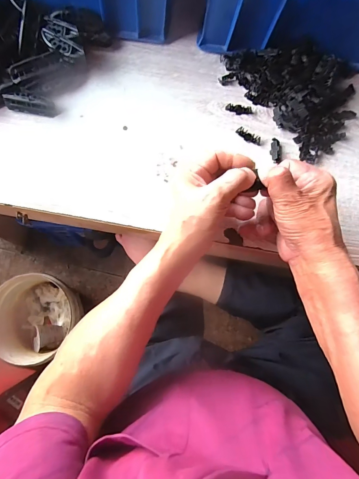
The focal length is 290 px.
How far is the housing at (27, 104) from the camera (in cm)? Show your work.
Edges: (3, 99), (58, 109)
Real size: about 7.8 cm
Size in pixels = sqrt((58 - 3)^2 + (109 - 99)^2) = 56 px
Depth = focal length * real size / size in pixels = 290 * 7.8 / 56 = 40.4 cm
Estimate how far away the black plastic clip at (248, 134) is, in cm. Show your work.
Edges: (236, 129), (260, 144)
Real size: about 3.9 cm
Size in pixels = sqrt((260 - 236)^2 + (144 - 129)^2) = 28 px
Depth = focal length * real size / size in pixels = 290 * 3.9 / 28 = 40.4 cm
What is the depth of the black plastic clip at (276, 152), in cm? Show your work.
Edges: (275, 138), (275, 163)
Real size: about 3.4 cm
Size in pixels = 163 - 138 = 25 px
Depth = focal length * real size / size in pixels = 290 * 3.4 / 25 = 39.4 cm
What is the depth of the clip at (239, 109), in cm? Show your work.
Edges: (224, 107), (253, 111)
Real size: about 4.0 cm
Size in pixels = sqrt((253 - 224)^2 + (111 - 107)^2) = 29 px
Depth = focal length * real size / size in pixels = 290 * 4.0 / 29 = 40.0 cm
